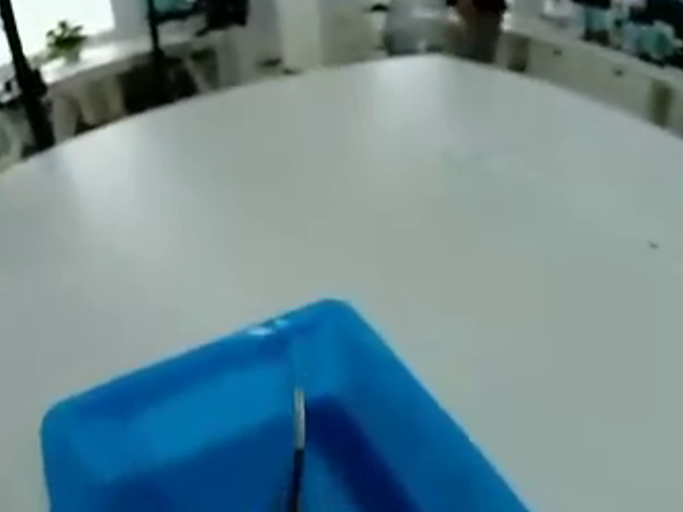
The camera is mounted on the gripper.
Query: Please report the distance between the lens and the spot at (336, 169).
Result: approx. 40.5cm
Query: From where this photo was taken, how far away is the spot at (400, 309)?
Result: approx. 24.7cm
Query: How much greater is the camera distance to the spot at (599, 144) than to the spot at (408, 418)?
Result: approx. 38.1cm
Query: Compute the depth of the spot at (605, 373) in camera coordinates.
Result: approx. 20.5cm
Query: Work out how far the spot at (180, 95) is from the camera's viewpoint.
Result: approx. 202.8cm
Query: What's the depth to the spot at (402, 404)?
Result: approx. 13.8cm
Query: What is the distance between the spot at (180, 95) and the spot at (402, 404), measured point to point?
Result: approx. 224.4cm
Query: Distance of the spot at (605, 373) relative to the spot at (400, 309)?
Result: approx. 12.6cm
